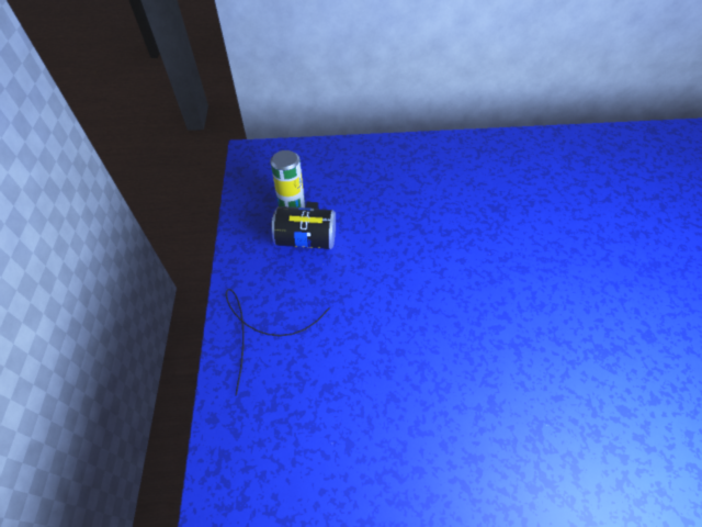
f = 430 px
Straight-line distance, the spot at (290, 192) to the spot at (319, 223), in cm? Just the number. 9.5
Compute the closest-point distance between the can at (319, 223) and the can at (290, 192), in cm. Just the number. 1.5
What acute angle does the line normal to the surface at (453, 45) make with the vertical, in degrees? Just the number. 90
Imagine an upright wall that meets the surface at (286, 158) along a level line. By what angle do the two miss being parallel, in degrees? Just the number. 90
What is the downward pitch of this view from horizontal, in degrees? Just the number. 54
